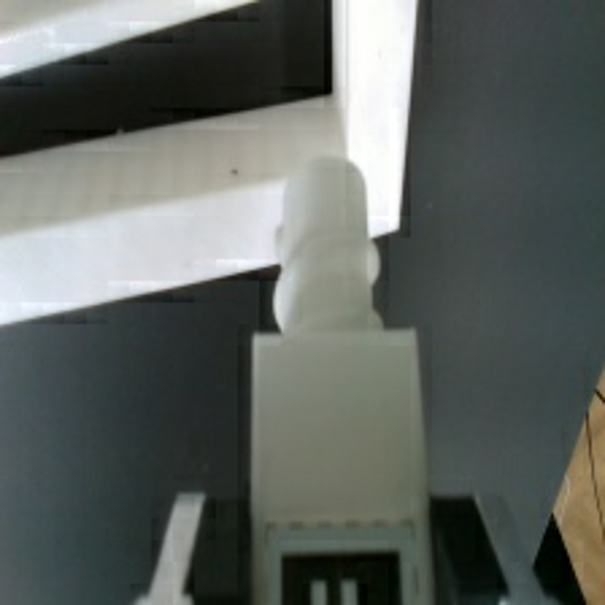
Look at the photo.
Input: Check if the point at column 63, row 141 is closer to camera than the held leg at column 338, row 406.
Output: no
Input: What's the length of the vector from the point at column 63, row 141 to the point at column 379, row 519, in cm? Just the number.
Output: 14.6
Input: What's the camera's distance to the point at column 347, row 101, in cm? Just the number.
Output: 14.2
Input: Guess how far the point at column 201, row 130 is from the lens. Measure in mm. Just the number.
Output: 162
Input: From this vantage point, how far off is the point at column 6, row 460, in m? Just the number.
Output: 0.218
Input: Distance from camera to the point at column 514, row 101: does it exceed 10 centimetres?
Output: yes
